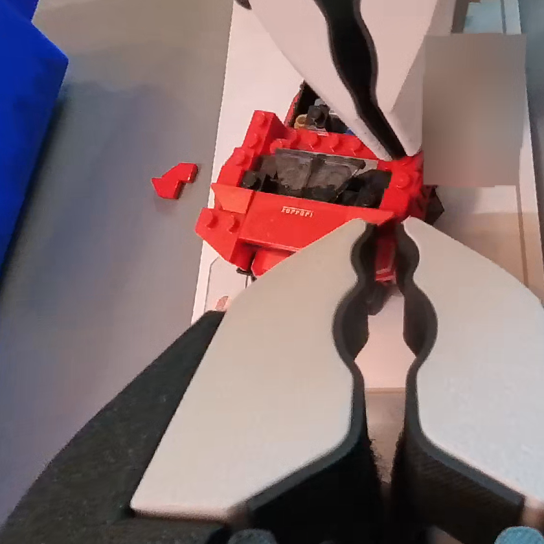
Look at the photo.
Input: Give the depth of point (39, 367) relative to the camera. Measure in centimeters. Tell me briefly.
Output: It's roughly 23.7 centimetres from the lens.
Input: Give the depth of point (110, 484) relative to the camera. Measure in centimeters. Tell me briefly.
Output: It's roughly 7.3 centimetres from the lens.
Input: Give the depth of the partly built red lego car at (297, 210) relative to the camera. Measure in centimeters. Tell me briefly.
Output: It's roughly 15.8 centimetres from the lens.
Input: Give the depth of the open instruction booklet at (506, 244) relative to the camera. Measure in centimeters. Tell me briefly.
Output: It's roughly 15.4 centimetres from the lens.
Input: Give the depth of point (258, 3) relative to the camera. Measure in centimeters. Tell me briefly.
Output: It's roughly 14.1 centimetres from the lens.
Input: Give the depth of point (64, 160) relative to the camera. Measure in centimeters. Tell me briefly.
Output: It's roughly 27.7 centimetres from the lens.
